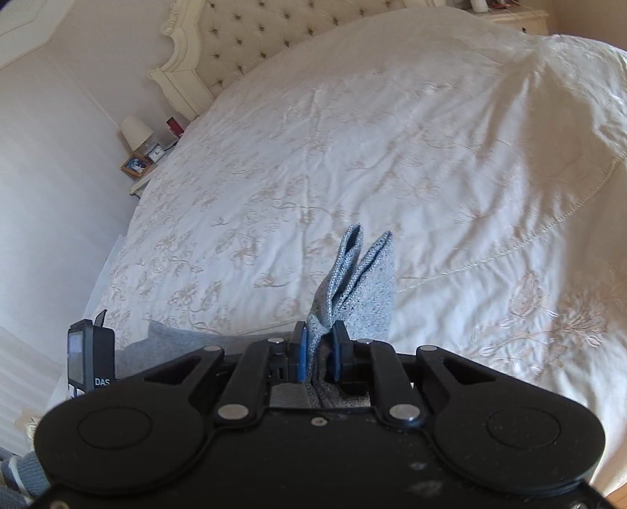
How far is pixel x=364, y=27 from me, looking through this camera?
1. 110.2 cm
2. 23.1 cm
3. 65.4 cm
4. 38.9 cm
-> 1
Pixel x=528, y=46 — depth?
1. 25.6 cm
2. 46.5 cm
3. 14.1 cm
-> 2
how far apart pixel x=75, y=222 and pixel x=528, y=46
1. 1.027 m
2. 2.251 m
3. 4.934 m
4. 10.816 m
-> 2
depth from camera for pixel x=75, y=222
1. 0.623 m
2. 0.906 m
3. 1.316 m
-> 3
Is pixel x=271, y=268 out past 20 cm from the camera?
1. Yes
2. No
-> 1
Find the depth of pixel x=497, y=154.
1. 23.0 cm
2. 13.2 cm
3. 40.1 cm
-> 3
